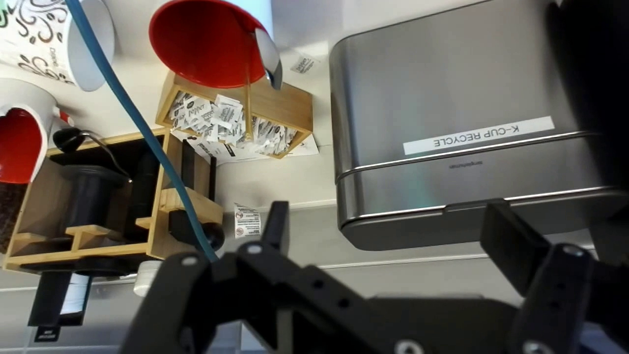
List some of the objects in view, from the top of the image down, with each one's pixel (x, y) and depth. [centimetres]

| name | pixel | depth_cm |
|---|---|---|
| white patterned paper cup | [40, 37] | 31.5 |
| white mug red interior | [31, 98] | 46.4 |
| white sugar packet | [220, 99] | 40.1 |
| small wooden box | [290, 106] | 46.1 |
| white sugar packet | [225, 114] | 41.5 |
| gray metal box | [437, 117] | 32.8 |
| small wooden box | [40, 218] | 56.1 |
| white sugar packet | [247, 220] | 54.9 |

